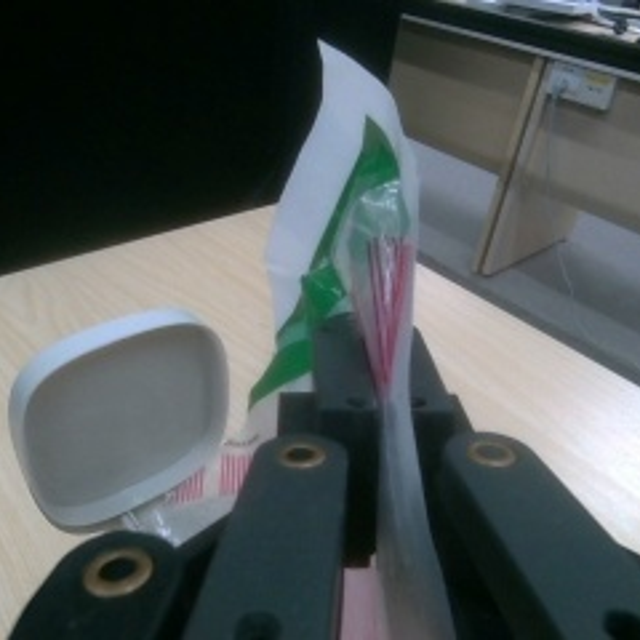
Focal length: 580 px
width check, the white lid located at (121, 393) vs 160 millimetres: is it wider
no
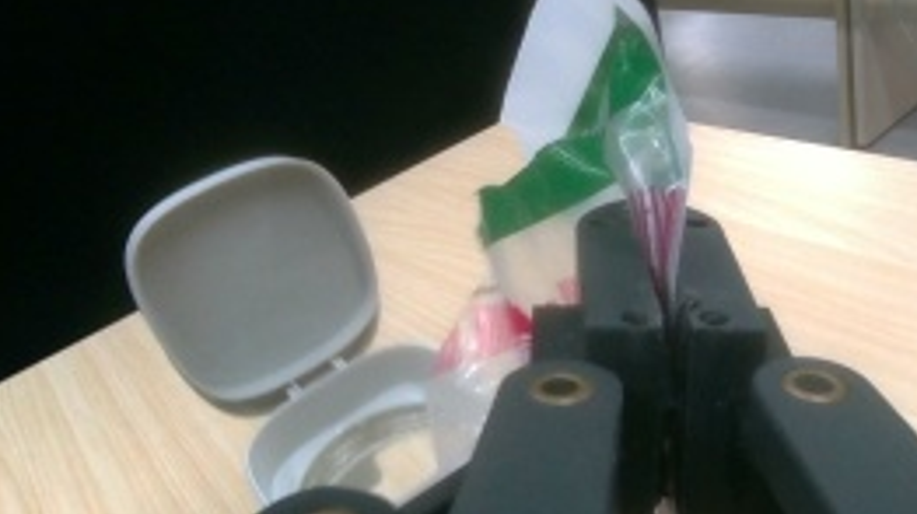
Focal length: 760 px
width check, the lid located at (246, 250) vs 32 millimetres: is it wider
yes
